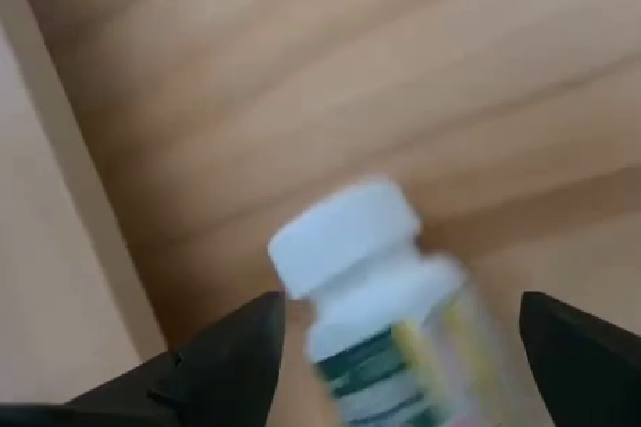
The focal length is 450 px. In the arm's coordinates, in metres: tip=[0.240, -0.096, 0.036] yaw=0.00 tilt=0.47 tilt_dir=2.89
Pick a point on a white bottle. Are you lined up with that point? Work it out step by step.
White bottle: at (363, 258)
Spot straight below the gripper: (458, 258)
Error right in the image ~ -0.012 m
Error up in the image ~ 0.012 m
Image right, in the arm's axes = (cos(yaw), sin(yaw)) = (cos(0.00), sin(0.00)) = (1.000, 0.000)
Image up, in the arm's axes = (-sin(yaw), cos(yaw)) = (0.000, 1.000)
Move = error right * image right + error up * image up = -0.012 * (1.000, 0.000) + 0.012 * (0.000, 1.000) = (-0.012, 0.012) m
Target = tip + move = (0.240, -0.096) + (-0.012, 0.012) = (0.228, -0.084) m
Distance to move = sqrt((-0.012)**2 + 0.012**2) = 0.017 m
Lined up (within 0.02 m)? 0.017 < 0.02, so yes
